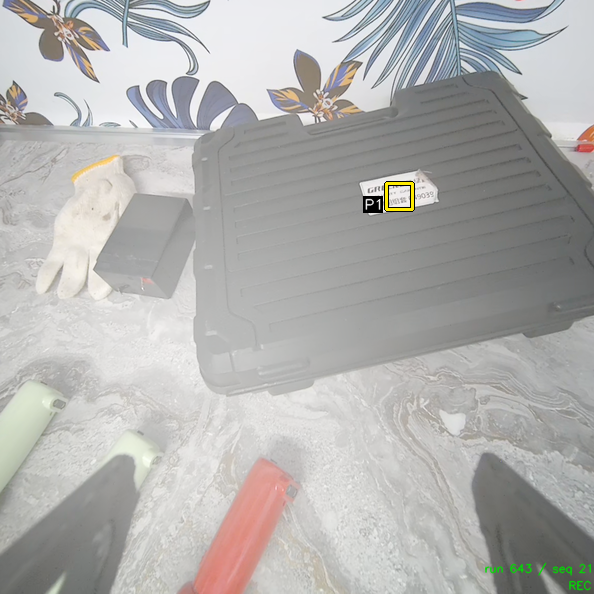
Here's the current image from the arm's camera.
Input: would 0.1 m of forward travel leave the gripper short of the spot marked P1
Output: yep
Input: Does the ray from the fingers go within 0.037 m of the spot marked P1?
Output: nope
